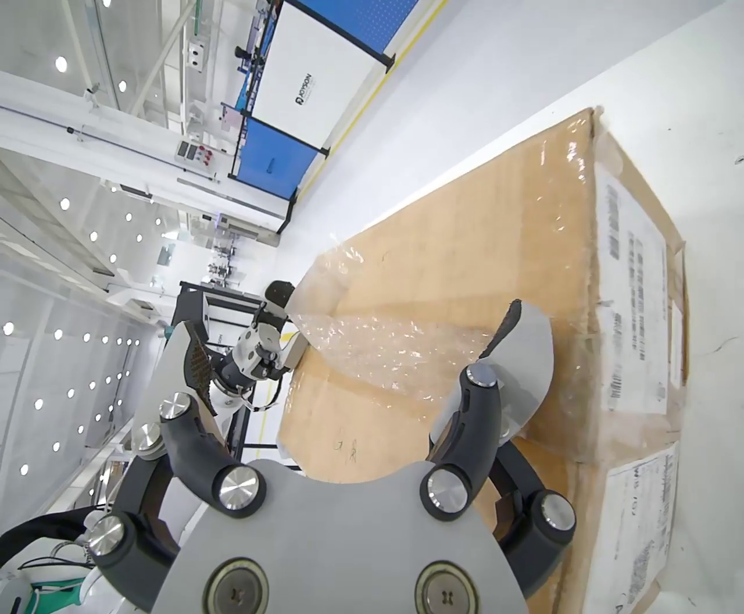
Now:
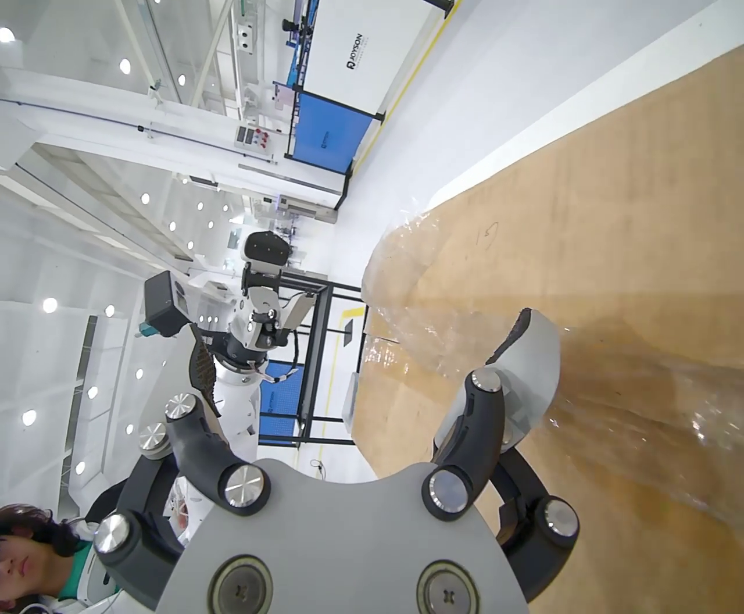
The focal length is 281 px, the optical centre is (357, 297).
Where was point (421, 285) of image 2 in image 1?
[339, 299]
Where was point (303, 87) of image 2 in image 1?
[252, 113]
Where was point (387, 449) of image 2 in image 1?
[307, 439]
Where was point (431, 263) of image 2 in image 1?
[346, 281]
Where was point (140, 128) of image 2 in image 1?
[70, 129]
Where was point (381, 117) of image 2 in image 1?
[326, 152]
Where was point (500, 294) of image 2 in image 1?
[385, 302]
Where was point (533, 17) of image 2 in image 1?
[461, 83]
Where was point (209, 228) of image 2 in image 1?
[137, 241]
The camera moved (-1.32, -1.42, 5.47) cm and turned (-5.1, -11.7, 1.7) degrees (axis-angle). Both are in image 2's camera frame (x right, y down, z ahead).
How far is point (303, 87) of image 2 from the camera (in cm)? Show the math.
Same point in image 1: (252, 113)
Lens distortion: too large to triangulate
Estimated depth ~ 311.8 cm
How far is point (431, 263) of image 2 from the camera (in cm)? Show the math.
Same point in image 1: (346, 281)
Lens distortion: small
Corrected for the turn = (346, 281) rotated by (5.1, 11.7, -1.7) degrees = (403, 255)
Disparity in x = 403 - 431 = -28 px
Pixels from centre = 403 - 357 = 46 px
Depth = (focal length * move right - pixels from centre * move ahead) / disparity = (281 * (-1.32) - 46 * 5.47) / (-28) = (-370.92 - 251.62) / (-28) = -622.54 / (-28) = 22.2 cm
